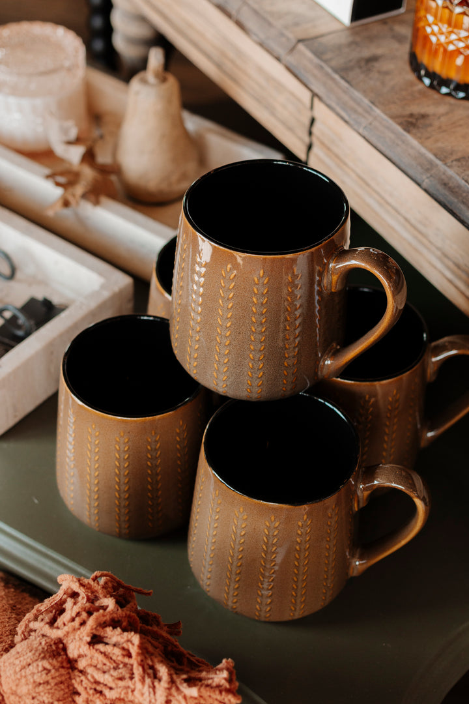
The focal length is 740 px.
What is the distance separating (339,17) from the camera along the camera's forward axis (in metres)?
0.57

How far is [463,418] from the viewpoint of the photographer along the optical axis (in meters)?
0.58

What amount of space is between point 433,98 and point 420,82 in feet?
0.08

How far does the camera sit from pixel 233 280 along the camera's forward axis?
0.36 m

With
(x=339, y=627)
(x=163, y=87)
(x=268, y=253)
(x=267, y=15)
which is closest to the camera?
(x=268, y=253)

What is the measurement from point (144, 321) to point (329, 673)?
9.7 inches

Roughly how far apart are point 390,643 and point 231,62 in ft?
1.53

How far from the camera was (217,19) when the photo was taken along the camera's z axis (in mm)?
611

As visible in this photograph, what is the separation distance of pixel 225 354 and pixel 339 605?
19 centimetres

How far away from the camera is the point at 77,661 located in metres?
0.36

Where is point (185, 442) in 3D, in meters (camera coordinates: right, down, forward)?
(-0.03, 0.05, 0.44)

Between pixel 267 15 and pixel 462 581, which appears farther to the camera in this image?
pixel 267 15

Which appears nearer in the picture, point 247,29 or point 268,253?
point 268,253

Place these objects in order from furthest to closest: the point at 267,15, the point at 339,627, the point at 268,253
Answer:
the point at 267,15
the point at 339,627
the point at 268,253

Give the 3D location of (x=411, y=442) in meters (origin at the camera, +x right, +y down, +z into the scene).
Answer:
(0.12, 0.06, 0.49)

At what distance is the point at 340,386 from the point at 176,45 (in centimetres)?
42

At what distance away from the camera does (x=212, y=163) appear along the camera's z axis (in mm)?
812

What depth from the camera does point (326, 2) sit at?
1.92ft

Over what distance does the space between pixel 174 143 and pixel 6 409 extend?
344 mm

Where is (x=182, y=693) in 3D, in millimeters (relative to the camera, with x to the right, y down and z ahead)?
(-24, 156, 338)

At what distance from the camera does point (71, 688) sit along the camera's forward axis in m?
0.35

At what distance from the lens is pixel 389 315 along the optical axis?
0.36m
